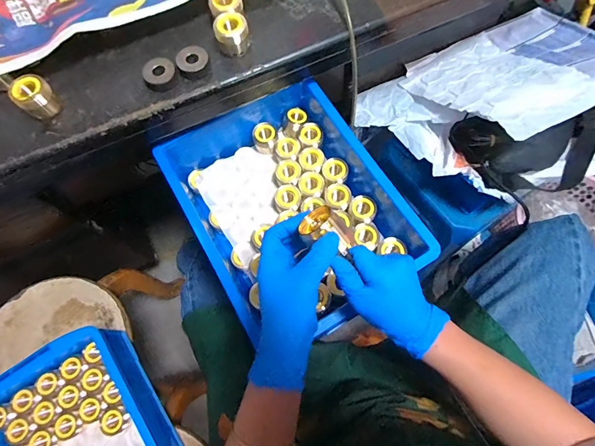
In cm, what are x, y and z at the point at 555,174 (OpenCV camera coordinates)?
(45.5, -8.5, 61.6)

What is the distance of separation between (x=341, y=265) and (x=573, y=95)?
1.579ft

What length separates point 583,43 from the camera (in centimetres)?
63.8

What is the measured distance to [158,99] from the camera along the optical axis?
0.438 m

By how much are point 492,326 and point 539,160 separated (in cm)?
31.2

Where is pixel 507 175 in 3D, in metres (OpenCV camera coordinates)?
(0.368, -0.084, 0.611)

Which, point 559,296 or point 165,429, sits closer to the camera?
point 559,296

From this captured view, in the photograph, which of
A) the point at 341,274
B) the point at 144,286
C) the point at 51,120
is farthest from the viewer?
the point at 144,286

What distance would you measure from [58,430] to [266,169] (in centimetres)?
52.7

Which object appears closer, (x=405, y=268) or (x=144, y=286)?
(x=405, y=268)

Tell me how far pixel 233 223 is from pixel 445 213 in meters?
0.438

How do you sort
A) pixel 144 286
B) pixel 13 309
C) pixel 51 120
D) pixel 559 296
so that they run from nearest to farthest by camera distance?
1. pixel 51 120
2. pixel 559 296
3. pixel 13 309
4. pixel 144 286

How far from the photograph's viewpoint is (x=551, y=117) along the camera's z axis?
0.511m

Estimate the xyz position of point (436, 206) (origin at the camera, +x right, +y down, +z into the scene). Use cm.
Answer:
(28.8, -3.5, 72.3)

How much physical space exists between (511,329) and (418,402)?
167 millimetres

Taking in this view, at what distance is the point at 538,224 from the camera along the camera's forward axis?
1.763ft

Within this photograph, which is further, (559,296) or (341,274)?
(559,296)

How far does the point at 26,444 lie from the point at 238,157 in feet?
1.823

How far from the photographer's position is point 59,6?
438 mm

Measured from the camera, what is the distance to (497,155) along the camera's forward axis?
605 millimetres

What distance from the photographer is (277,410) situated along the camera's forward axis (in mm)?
345

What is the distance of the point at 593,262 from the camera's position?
19.18 inches

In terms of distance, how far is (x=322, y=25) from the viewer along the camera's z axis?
47.2 centimetres
